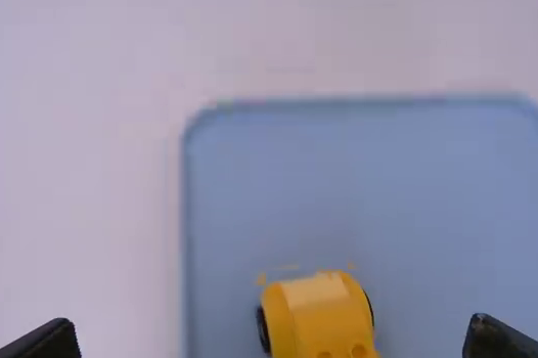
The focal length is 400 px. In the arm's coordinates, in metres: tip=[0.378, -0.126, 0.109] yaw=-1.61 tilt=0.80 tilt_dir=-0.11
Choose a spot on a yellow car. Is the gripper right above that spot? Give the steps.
Yellow car: pixel (314, 320)
Where the gripper would land: (253, 338)
Gap right in the picture ≈ 0.026 m
Gap up in the picture ≈ 0.008 m
Picture right, in the arm's axes = (cos(yaw), sin(yaw)) = (cos(-1.61), sin(-1.61)) = (-0.039, -0.999)
Picture up, in the arm's axes = (-sin(yaw), cos(yaw)) = (0.999, -0.039)
Move = gap right * picture right + gap up * picture up = 0.026 * (-0.039, -0.999) + 0.008 * (0.999, -0.039) = (0.007, -0.026) m
Target = tip + move = (0.378, -0.126) + (0.007, -0.026) = (0.385, -0.152) m
Distance to move = sqrt(0.007^2 + (-0.026)^2) = 0.027 m
Lined up (within 0.02 m)? 0.027 >= 0.02, so no
